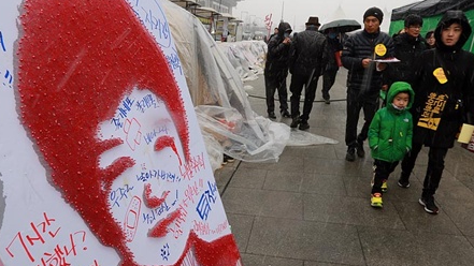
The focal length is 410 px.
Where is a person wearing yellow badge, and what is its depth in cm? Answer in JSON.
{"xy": [441, 101], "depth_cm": 279.8}
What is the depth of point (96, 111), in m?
1.217
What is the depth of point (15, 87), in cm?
108.6
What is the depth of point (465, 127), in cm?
277.4
